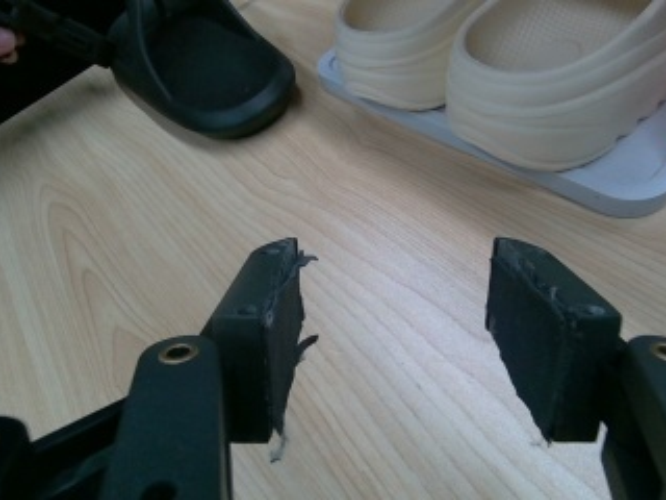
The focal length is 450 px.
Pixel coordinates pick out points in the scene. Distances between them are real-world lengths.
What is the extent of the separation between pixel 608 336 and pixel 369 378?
0.14 metres

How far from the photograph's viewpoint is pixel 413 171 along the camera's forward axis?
0.838ft

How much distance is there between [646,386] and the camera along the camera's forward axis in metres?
0.06

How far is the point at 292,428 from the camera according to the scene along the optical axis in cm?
19.3

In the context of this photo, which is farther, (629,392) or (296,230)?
(296,230)

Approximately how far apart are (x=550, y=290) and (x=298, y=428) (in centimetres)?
14.4

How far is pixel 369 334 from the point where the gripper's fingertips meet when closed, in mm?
100

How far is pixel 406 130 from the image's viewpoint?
0.910 ft

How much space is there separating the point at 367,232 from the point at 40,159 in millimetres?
305

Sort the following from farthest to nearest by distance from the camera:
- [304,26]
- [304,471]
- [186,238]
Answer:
1. [304,26]
2. [186,238]
3. [304,471]

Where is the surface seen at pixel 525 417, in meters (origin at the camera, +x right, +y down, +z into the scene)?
(0.073, 0.064, 0.167)

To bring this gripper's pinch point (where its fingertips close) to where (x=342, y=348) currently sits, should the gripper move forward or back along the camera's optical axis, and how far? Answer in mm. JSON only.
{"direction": "forward", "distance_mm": 95}

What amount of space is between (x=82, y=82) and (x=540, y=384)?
19.71 inches

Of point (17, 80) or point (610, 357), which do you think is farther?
point (17, 80)

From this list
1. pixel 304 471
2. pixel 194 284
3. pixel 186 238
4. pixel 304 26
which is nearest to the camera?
pixel 304 471

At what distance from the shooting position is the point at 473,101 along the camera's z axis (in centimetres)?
20.1

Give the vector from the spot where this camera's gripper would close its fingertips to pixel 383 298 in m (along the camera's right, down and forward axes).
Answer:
(0.009, 0.017, 0.103)

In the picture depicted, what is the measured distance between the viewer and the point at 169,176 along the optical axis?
32.1 cm

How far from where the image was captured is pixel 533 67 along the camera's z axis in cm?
22.0

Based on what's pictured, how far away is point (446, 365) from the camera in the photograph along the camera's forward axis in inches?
7.38

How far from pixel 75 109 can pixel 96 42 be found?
7.1 cm

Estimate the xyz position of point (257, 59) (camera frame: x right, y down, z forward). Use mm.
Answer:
(-55, -138, 331)

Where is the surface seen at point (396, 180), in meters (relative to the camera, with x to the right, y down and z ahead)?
(0.036, -0.040, 0.256)

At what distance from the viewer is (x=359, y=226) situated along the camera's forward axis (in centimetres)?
24.5

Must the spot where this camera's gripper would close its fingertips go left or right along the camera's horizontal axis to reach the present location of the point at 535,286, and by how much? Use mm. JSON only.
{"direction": "right", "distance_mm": 21}

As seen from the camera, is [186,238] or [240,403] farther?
[186,238]

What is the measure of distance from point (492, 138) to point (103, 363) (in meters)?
0.23
